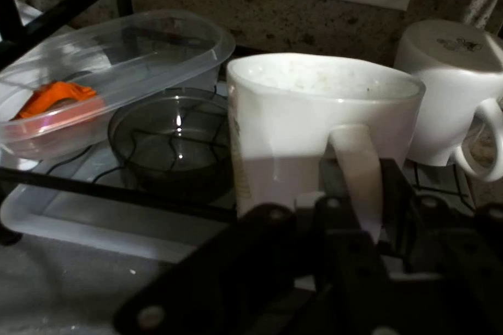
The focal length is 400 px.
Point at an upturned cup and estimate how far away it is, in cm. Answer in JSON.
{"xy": [449, 93], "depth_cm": 31.5}
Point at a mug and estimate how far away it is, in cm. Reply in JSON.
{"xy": [281, 140], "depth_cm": 17.2}
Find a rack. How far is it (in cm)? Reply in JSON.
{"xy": [94, 191], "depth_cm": 27.5}
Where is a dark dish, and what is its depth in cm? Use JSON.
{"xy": [177, 158], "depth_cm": 34.6}
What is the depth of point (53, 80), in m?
0.399
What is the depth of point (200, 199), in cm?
29.7
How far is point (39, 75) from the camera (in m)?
0.416
